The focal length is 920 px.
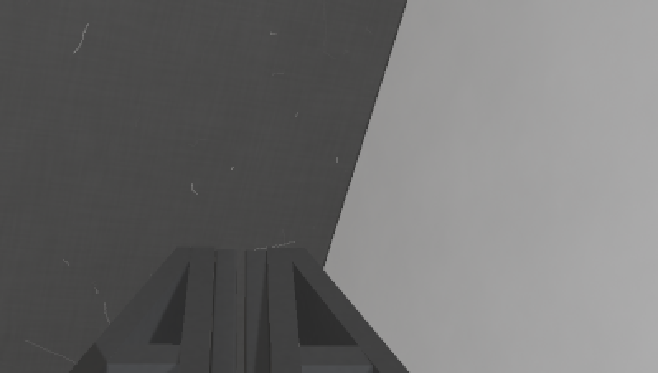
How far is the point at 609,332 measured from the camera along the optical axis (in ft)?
1.62

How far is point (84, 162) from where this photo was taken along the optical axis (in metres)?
0.30

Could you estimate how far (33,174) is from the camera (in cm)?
29.1

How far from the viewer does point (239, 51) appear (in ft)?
0.98

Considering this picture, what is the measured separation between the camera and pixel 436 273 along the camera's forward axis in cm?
63.9

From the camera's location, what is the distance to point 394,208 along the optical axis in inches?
27.39

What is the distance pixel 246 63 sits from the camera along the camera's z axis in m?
0.30
